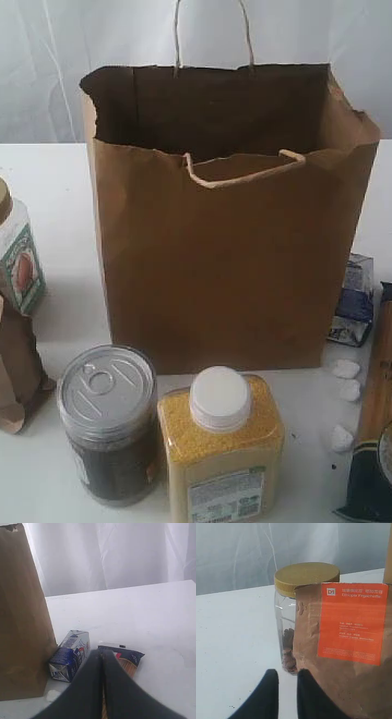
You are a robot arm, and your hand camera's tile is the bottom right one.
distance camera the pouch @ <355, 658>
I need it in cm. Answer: 25.1
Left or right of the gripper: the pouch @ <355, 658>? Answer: right
